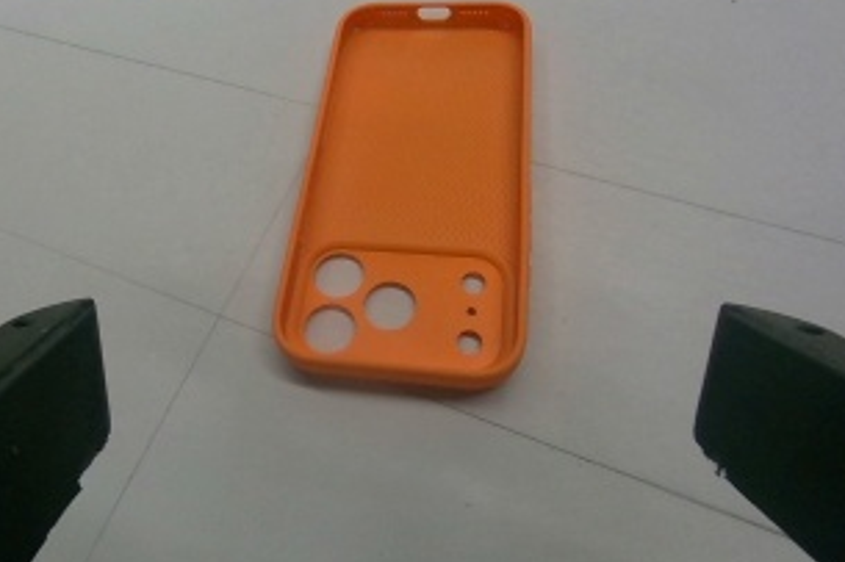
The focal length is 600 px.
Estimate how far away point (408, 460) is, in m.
0.174
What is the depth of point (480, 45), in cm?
23.7
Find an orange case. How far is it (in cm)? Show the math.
Pixel: (414, 203)
Edge pixels: (302, 186), (526, 199)
Size in the image = sqrt((526 - 302)^2 + (199 - 186)^2) = 224 px
Real size ≈ 7.8 cm
Depth = focal length * real size / size in the image = 600 * 7.8 / 224 = 20.9 cm
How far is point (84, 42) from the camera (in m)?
0.269
